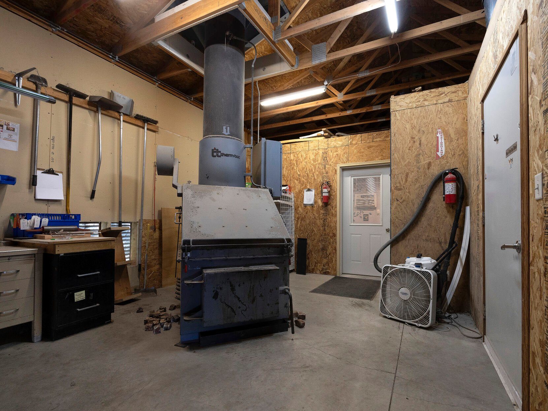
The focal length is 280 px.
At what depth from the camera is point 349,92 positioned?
545cm

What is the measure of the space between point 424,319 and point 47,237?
3625mm

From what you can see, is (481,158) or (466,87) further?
(466,87)

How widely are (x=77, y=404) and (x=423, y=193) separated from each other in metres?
3.75

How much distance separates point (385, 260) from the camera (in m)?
5.29

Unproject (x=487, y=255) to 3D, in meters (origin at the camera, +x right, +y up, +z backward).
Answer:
(1.77, -0.41, -2.29)

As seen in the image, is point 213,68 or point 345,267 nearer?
point 213,68

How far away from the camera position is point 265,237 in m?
2.39

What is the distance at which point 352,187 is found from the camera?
552 cm

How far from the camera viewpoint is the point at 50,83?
3059 millimetres

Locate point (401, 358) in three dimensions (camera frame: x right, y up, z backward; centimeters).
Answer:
(97, -117, -212)

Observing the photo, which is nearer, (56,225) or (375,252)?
(56,225)

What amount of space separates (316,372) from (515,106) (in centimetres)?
211

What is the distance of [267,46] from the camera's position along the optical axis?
3.88m

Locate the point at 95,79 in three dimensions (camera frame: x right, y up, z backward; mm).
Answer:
(-2248, 1591, -3490)

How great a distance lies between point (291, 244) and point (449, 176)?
2124mm

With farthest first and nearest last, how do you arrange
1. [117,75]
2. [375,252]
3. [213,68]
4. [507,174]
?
[375,252], [117,75], [213,68], [507,174]

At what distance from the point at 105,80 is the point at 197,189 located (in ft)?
7.58

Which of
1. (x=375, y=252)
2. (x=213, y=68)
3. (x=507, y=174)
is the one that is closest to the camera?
(x=507, y=174)

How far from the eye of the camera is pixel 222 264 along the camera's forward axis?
2275mm

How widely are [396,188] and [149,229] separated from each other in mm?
3526

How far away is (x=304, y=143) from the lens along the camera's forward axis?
19.1ft

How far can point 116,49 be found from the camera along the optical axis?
356 cm
